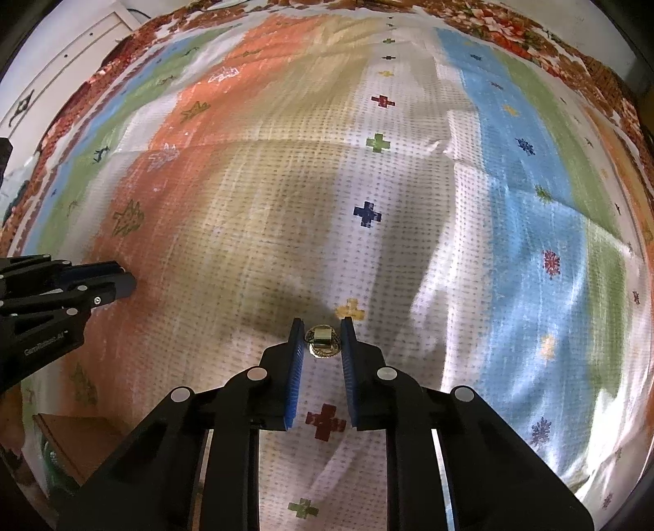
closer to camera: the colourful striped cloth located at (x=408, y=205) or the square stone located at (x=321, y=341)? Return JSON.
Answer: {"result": "square stone"}
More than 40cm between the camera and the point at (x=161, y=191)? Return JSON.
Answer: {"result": false}
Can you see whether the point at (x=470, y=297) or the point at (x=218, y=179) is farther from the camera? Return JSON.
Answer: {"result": "point at (x=218, y=179)"}
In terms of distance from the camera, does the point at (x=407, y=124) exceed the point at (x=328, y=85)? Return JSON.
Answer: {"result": false}
